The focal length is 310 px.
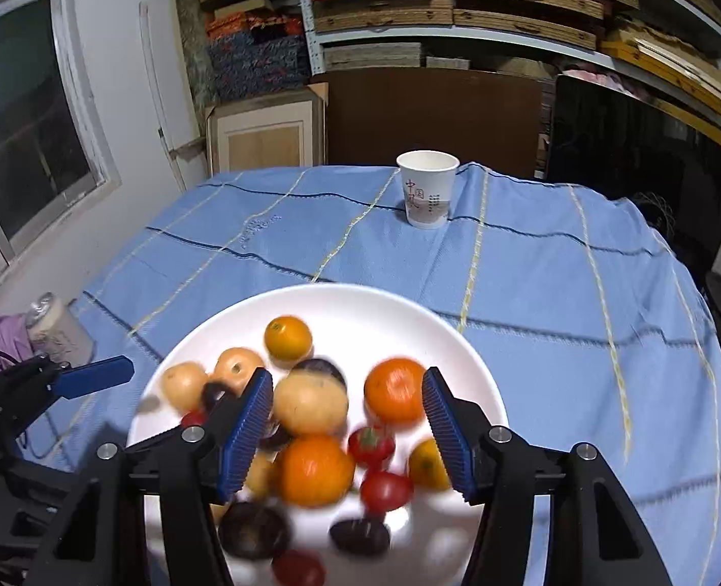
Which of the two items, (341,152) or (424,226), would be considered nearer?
(424,226)

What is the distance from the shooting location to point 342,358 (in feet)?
0.782

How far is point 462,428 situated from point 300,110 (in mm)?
1306

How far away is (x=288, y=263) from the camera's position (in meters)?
0.349

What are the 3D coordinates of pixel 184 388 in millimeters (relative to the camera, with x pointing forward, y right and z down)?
(186, -122, 66)

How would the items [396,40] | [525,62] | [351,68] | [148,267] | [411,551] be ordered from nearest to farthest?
[411,551], [148,267], [525,62], [396,40], [351,68]

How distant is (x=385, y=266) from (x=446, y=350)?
0.469 feet

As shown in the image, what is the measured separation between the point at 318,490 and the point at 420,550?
7.1 centimetres

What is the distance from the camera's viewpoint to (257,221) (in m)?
0.427

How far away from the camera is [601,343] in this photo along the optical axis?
0.228 meters

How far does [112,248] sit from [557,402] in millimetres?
1508

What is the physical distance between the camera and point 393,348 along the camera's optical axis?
0.236 m

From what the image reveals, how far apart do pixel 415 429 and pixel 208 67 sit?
1.758m

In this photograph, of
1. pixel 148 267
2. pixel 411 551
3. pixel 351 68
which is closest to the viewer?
pixel 411 551

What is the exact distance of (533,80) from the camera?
78.0 centimetres

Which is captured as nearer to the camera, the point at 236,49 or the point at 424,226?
the point at 424,226

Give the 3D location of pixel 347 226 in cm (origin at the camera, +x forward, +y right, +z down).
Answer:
(39.3, -1.6, -8.4)

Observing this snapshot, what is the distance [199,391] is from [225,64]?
162.5cm

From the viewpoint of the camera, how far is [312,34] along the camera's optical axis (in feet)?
3.035

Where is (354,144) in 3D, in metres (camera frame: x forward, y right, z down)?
(1.156, -0.022, -0.595)

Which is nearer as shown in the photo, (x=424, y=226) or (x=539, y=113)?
(x=424, y=226)

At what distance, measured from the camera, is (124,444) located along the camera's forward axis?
0.621 feet

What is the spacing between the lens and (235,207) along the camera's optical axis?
18.56 inches
